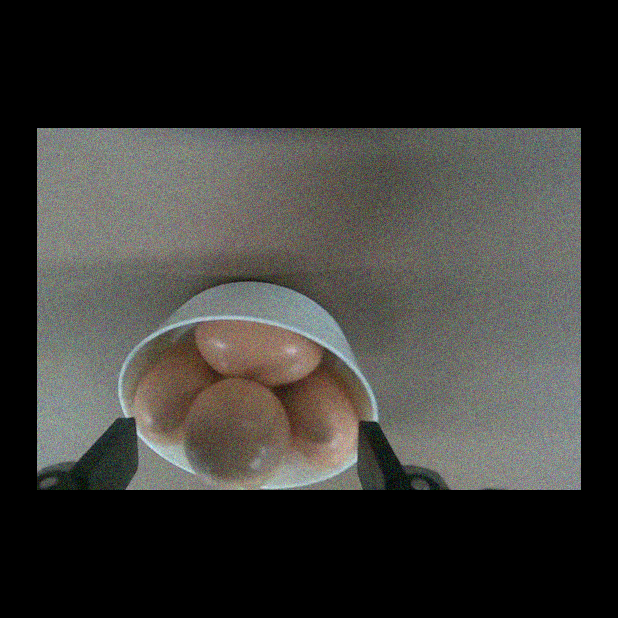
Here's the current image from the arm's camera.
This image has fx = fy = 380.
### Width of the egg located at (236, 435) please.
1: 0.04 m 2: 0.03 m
1

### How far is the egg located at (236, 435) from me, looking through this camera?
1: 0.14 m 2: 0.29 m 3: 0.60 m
1

